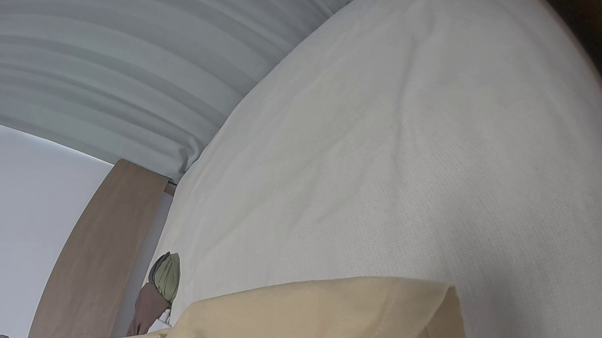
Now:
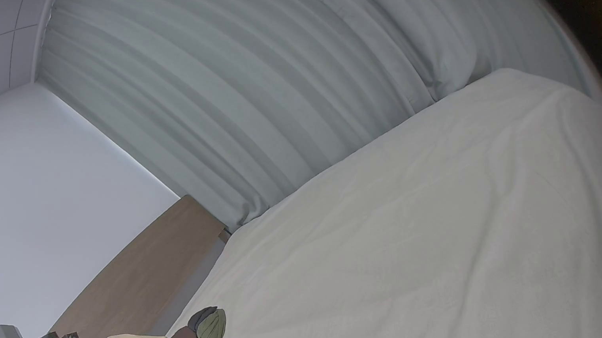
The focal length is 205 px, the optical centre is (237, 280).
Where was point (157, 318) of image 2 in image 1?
[126, 289]
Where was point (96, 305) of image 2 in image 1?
[62, 298]
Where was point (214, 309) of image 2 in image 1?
[167, 255]
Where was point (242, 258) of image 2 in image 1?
[187, 200]
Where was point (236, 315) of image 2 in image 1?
[186, 252]
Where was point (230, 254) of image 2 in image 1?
[178, 203]
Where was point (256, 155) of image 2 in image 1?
[177, 96]
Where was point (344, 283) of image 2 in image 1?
[273, 169]
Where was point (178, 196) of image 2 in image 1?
[112, 163]
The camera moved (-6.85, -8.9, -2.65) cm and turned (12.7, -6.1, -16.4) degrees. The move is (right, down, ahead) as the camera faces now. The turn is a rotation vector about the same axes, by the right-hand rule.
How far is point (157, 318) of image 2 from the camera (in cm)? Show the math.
In image 1: (126, 289)
Lens distortion: too large to triangulate
Depth by eye ≈ 106.0 cm
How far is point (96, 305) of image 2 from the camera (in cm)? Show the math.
In image 1: (62, 298)
Lens distortion: too large to triangulate
Depth by eye ≈ 90.5 cm
